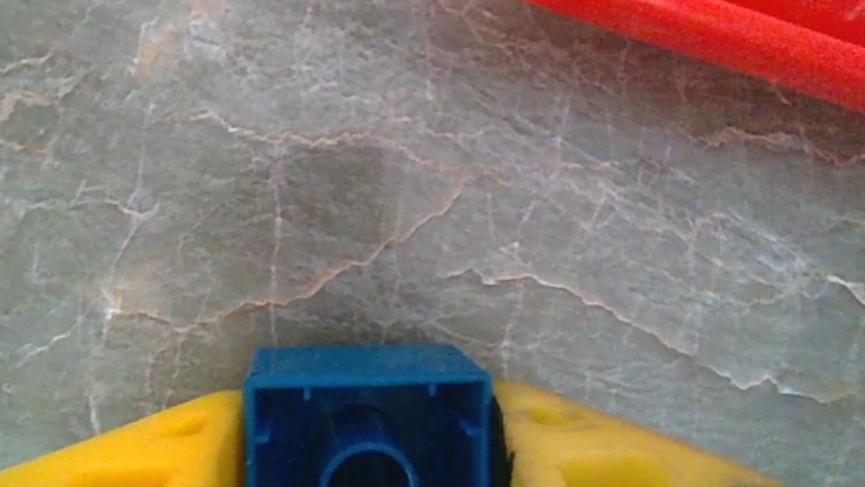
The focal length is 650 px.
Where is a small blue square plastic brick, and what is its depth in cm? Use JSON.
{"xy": [369, 441], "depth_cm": 8.1}
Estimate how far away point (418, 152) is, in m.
0.108
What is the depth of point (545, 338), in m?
0.109
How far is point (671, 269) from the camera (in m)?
0.112
